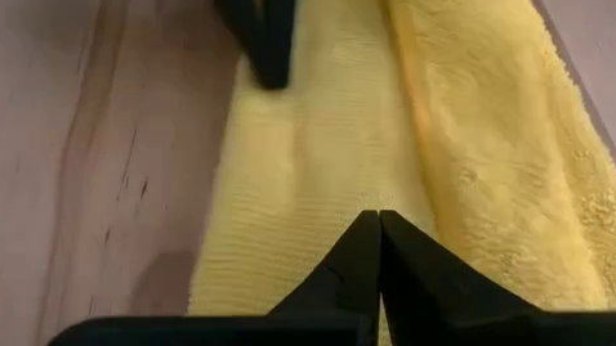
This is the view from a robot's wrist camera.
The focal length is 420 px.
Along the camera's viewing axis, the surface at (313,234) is 12 cm out.
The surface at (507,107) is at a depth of 13 cm.
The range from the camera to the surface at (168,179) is 13 cm.
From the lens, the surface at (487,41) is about 14 cm away.
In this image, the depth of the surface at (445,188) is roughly 12 cm.
